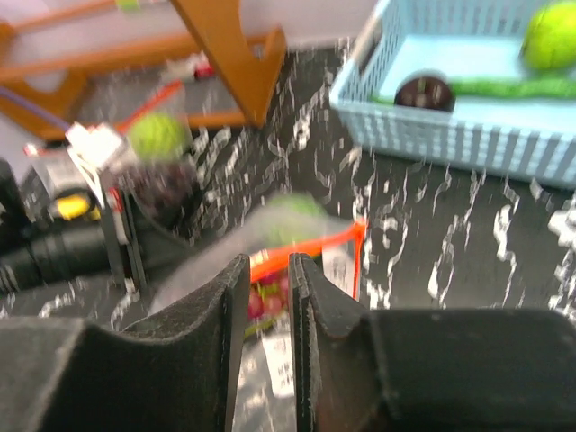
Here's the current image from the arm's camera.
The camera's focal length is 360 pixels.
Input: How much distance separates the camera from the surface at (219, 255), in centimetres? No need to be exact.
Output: Approximately 40 centimetres.
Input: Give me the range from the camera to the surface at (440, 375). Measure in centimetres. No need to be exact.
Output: Approximately 3 centimetres.
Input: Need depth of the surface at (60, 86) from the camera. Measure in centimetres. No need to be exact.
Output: Approximately 72 centimetres.
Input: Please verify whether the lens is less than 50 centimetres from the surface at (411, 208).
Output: Yep.
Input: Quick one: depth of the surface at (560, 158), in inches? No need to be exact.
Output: Approximately 12 inches.
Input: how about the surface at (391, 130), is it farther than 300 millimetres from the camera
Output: Yep.
